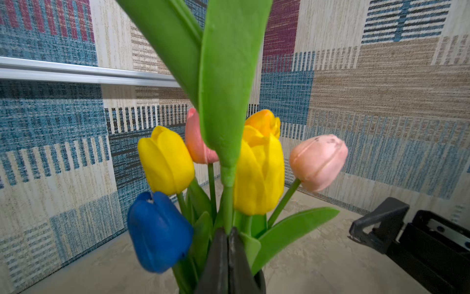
Operator: Compute the real length of the yellow tulip at pixel [164, 153]. [cm] Digits only.
Robot: 4.4
Operator: In the actual world, the broad leaf at pixel [296, 226] is how far from the yellow tulip at pixel [164, 153]? [cm] Digits only.
Robot: 10.6
